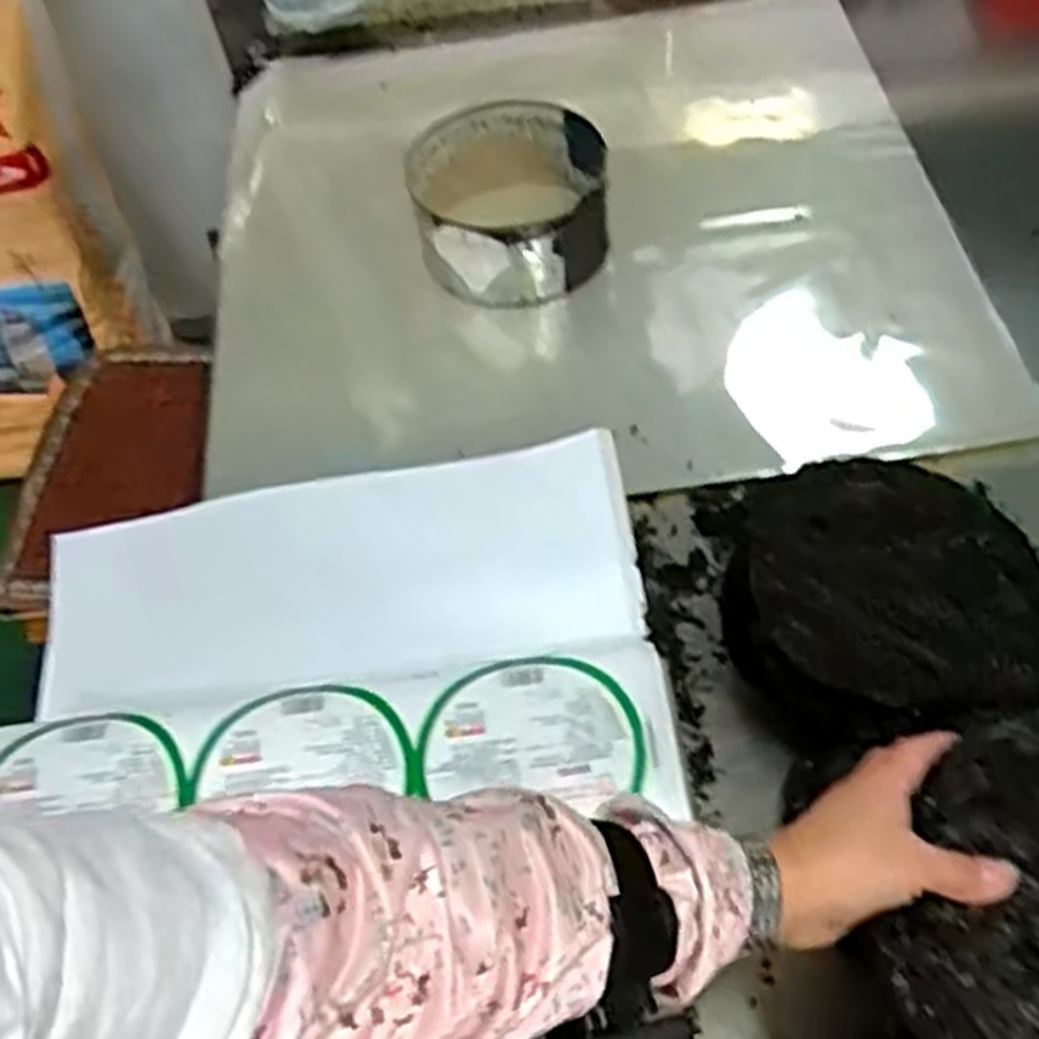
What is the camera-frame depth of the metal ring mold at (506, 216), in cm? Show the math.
Edge pixels: (507, 99), (507, 307)
True span across the view ≈ 20.4 cm
Apparent span = 307 − 99 = 208 px
Focal length ≈ 1110 px
Distance from the camera = focal length × true span / apparent span = 1110 × 20.4 / 208 = 108.9 cm
